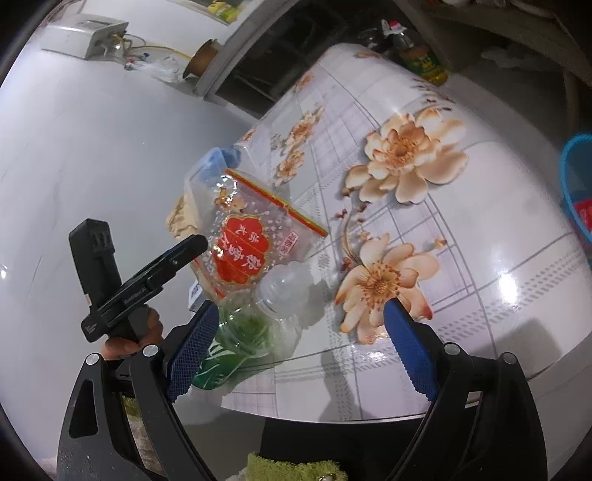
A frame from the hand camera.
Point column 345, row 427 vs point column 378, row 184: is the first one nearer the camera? yes
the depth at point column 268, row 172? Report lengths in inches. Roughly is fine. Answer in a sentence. It's roughly 16 inches from the lens.
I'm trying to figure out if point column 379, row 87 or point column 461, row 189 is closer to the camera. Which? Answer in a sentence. Point column 461, row 189 is closer to the camera.
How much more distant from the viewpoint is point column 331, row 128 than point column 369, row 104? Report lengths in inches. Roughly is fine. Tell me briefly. Approximately 2 inches.
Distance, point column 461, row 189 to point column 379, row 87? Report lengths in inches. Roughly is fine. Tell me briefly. roughly 8 inches
